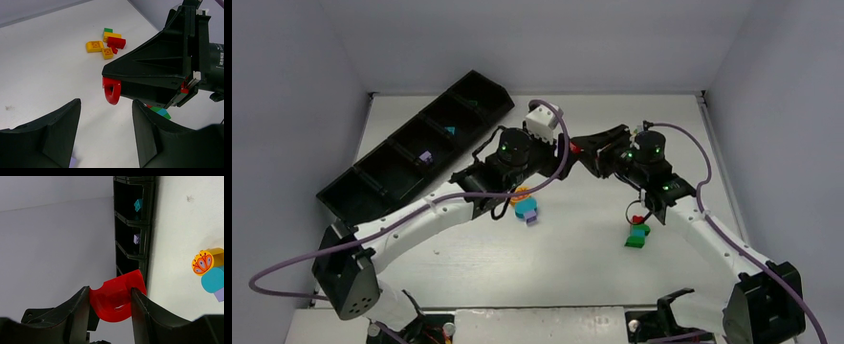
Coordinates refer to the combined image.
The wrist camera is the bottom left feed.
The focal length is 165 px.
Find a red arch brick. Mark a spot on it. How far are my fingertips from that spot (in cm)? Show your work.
Where the fingertips would meet: at (110, 290), depth ≈ 14.9 cm
Red arch brick: at (115, 301), depth ≈ 14.2 cm
Ahead = object depth − fingertip depth = 14.2 − 14.9 = -0.7 cm
Right of the fingertips ≈ 0.5 cm
Down from the fingertips ≈ 0.8 cm
Distance = √(ahead² + right² + down²) = √((-0.7)² + 0.5² + 0.8²) = 1.2 cm
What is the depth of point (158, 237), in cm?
50.6
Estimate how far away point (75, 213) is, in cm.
83.2
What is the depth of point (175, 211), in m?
0.405
